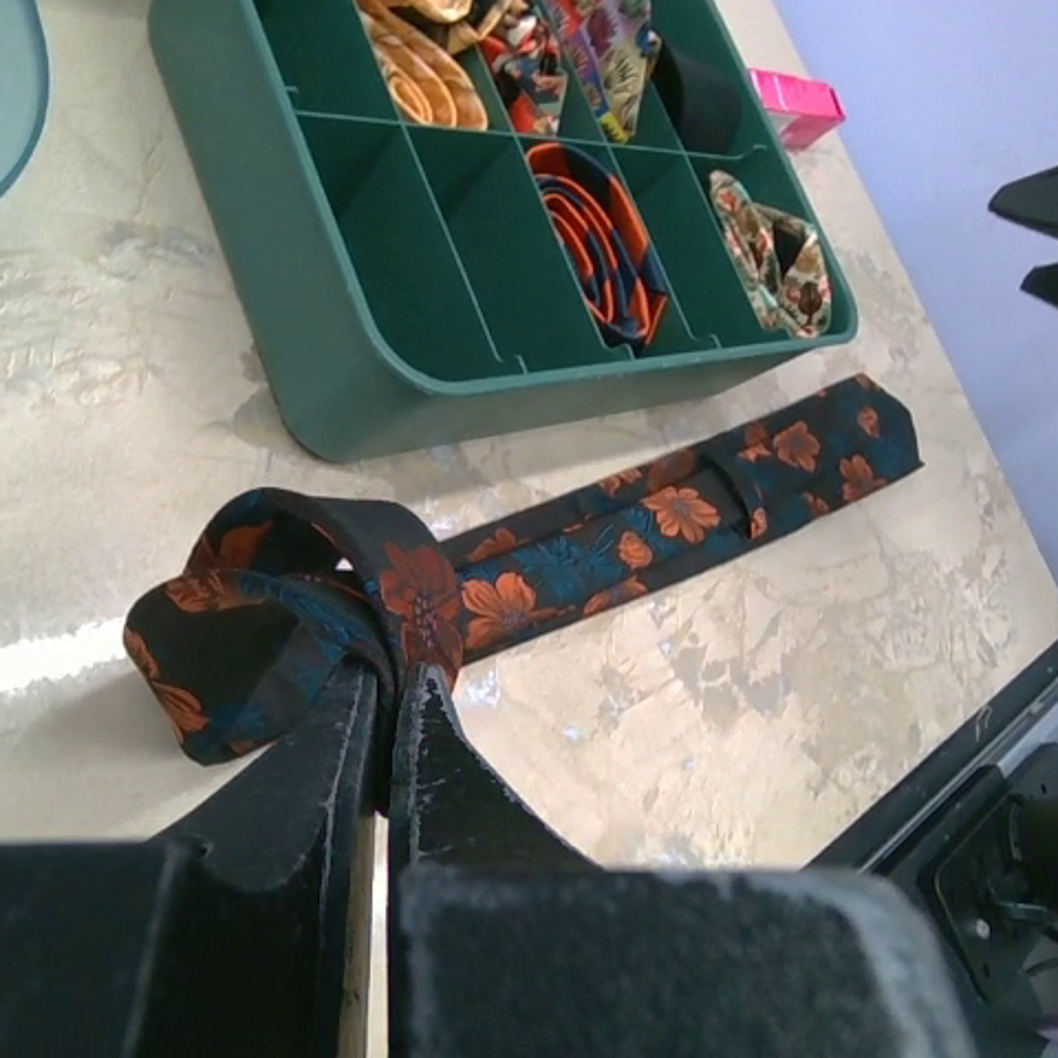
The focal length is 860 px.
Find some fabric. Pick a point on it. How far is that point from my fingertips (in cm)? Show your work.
Where the fingertips would meet: pixel (392, 678), depth ~ 14.8 cm
Fabric: pixel (598, 225), depth ~ 38.9 cm
Ahead = object depth - fingertip depth = 38.9 - 14.8 = 24.1 cm
Right of the fingertips ~ 8.0 cm
Down from the fingertips ~ -16.5 cm
Distance = sqrt(ahead**2 + right**2 + down**2) = sqrt(24.1**2 + 8.0**2 + (-16.5)**2) = 30.3 cm
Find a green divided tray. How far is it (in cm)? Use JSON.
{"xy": [417, 314], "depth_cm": 34.0}
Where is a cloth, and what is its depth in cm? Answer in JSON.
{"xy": [774, 247], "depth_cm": 45.5}
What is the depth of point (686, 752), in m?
0.395
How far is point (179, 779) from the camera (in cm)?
27.2
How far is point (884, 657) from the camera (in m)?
0.507
